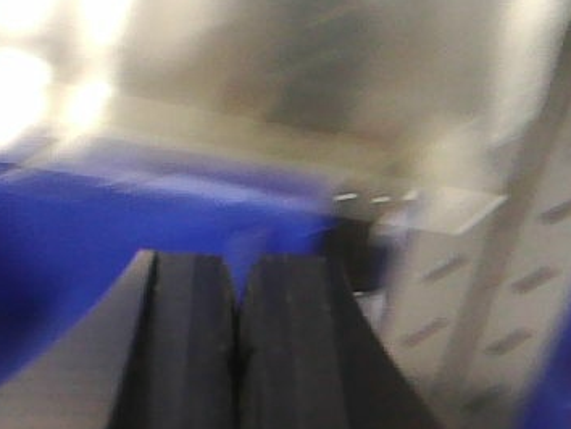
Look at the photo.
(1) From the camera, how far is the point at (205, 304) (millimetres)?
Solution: 103 millimetres.
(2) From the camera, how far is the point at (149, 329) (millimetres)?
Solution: 96 millimetres.
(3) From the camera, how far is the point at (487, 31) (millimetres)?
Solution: 291 millimetres.
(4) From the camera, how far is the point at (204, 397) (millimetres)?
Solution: 88 millimetres.
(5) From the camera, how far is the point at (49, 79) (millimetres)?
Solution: 267 millimetres.
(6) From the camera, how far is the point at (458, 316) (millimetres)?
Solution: 506 millimetres.
